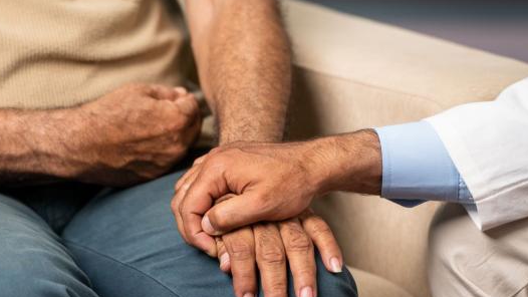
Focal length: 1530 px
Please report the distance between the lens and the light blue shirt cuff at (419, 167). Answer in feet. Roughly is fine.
6
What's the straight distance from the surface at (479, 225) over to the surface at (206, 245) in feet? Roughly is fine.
1
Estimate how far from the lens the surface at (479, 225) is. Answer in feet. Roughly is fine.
6
